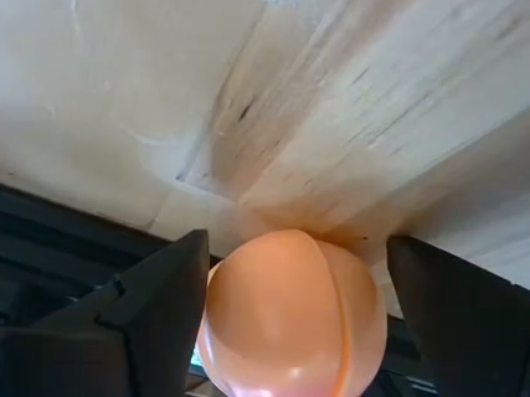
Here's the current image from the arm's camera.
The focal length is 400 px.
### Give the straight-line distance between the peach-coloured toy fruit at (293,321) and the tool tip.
Around 0.020m

